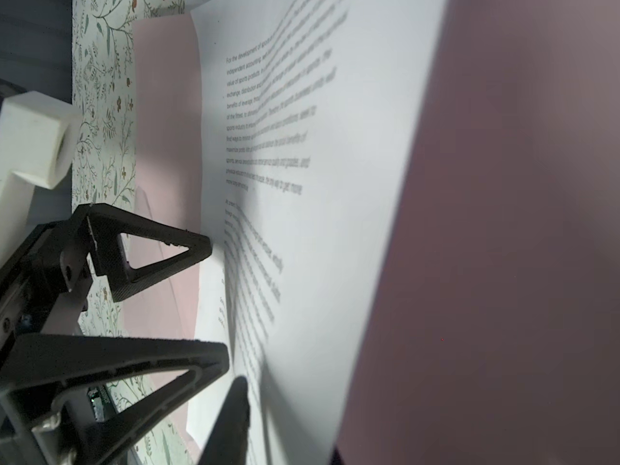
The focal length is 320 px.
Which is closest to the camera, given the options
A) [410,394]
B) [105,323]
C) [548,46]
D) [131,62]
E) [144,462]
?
[548,46]

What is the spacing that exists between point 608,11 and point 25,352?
0.639 ft

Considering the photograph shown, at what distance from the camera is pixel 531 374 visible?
108 mm

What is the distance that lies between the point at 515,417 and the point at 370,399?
2.10 inches

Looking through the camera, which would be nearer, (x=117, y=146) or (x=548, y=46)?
(x=548, y=46)

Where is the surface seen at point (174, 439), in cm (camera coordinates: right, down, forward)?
(-12.5, 17.6, 29.4)

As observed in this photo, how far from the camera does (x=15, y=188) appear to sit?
12.0 cm

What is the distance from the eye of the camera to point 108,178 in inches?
15.55

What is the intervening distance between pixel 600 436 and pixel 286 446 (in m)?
0.084

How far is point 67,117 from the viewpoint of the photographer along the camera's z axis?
12.0cm

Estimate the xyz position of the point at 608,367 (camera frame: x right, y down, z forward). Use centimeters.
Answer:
(7.6, 3.2, 9.7)

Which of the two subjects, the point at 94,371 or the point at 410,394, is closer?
the point at 94,371

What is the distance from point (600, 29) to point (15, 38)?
766mm

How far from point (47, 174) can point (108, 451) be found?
0.109m

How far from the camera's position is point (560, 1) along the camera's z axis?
0.091 meters

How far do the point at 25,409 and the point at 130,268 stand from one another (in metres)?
0.122

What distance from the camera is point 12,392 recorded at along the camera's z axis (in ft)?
0.321

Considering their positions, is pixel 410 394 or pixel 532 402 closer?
pixel 532 402

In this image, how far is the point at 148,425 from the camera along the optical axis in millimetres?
137

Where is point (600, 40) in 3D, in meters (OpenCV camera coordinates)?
(0.071, -0.045, 0.087)

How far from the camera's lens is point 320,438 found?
7.0 centimetres

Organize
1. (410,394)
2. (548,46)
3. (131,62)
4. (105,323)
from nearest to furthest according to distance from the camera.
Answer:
(548,46), (410,394), (131,62), (105,323)

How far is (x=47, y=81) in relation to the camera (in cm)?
53.9
